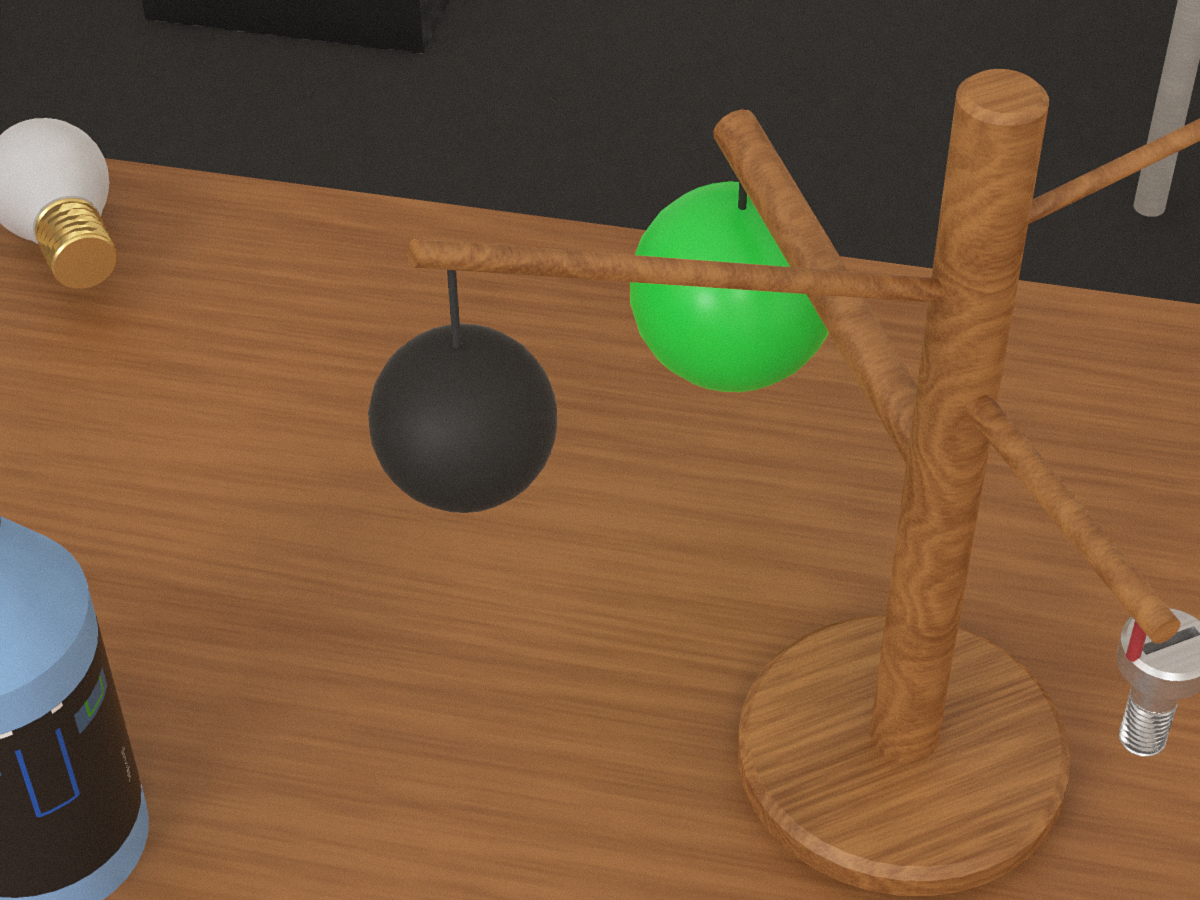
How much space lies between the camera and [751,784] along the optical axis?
0.649 meters

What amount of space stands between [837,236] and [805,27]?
0.328 metres

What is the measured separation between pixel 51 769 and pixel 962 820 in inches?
10.41

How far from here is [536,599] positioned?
717mm

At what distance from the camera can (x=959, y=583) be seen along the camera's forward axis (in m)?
0.597

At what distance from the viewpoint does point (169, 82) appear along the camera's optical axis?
2.080 m

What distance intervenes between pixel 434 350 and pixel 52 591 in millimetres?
159

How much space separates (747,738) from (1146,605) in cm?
19.2

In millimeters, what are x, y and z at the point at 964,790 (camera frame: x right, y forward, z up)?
(110, 644, -103)

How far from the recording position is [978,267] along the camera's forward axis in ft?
1.678

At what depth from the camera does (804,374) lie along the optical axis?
794 mm

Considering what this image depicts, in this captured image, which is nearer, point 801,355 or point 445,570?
point 801,355

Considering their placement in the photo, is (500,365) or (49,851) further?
(49,851)

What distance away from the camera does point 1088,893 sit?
63.4cm

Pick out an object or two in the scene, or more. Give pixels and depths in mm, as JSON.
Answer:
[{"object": "bulb", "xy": [58, 198], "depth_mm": 812}]

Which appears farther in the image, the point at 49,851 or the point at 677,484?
the point at 677,484

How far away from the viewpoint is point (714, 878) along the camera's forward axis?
0.639m

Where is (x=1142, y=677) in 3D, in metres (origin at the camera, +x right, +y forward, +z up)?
(0.129, 0.508, -0.054)
